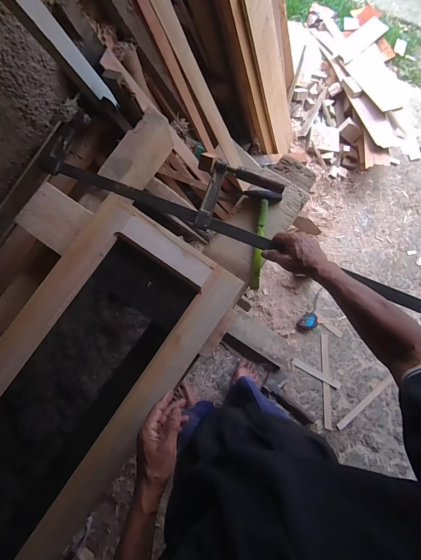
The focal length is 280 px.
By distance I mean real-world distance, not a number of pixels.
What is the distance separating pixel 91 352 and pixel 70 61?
0.98 m

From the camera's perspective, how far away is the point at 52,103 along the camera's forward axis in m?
0.81

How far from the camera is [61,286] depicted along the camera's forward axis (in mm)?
595

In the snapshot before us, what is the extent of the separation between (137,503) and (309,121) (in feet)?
5.23

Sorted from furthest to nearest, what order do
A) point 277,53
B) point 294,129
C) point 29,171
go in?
point 294,129
point 277,53
point 29,171

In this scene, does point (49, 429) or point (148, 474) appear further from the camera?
point (49, 429)

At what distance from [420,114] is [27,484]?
2461mm

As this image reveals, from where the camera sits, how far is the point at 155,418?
0.49 meters

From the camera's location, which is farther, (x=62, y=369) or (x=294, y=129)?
(x=294, y=129)

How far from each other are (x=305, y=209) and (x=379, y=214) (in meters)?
0.36

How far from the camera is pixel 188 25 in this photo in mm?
885

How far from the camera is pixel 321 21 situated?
1.53 meters

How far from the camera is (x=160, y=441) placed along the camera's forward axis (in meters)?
0.46

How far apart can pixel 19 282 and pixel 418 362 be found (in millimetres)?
821

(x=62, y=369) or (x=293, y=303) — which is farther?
(x=293, y=303)

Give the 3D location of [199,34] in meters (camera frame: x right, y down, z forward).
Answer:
(-0.035, -0.791, 0.914)

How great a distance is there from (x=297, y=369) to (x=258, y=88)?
1.16 meters

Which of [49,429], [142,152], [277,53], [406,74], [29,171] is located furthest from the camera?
[406,74]

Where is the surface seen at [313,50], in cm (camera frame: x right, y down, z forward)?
(55.1, -122.3, 151.6)

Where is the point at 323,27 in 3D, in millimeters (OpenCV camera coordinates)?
(608, -1367, 1537)

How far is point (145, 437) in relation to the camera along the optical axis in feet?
1.52

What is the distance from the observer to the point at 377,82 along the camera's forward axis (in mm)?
1380

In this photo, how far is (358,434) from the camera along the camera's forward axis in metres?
1.26
